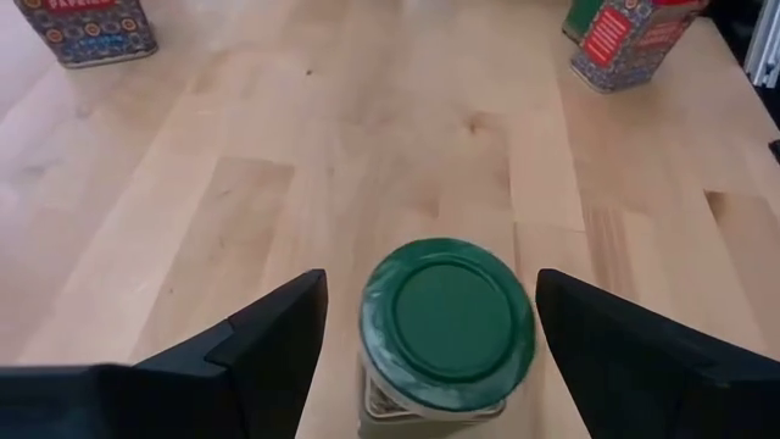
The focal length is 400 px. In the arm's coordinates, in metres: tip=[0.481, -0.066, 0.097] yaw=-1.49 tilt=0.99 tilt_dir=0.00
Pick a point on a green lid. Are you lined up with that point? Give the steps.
Green lid: pixel (447, 320)
Going straight down, the gripper lands at: (429, 292)
Gap right in the image ≈ 0.001 m
Gap up in the image ≈ -0.012 m
Image right, in the arm's axes = (cos(yaw), sin(yaw)) = (cos(-1.49), sin(-1.49)) = (0.081, -0.997)
Image up, in the arm's axes = (-sin(yaw), cos(yaw)) = (0.997, 0.081)
Move = gap right × image right + gap up × image up = 0.001 × (0.081, -0.997) + (-0.012) × (0.997, 0.081) = (-0.012, -0.002) m
Goal = tip + move = (0.481, -0.066) + (-0.012, -0.002) = (0.469, -0.068) m
Distance to move = √((-0.012)² + (-0.002)²) = 0.012 m
Lined up (within 0.02 m)? 0.012 < 0.02, so yes
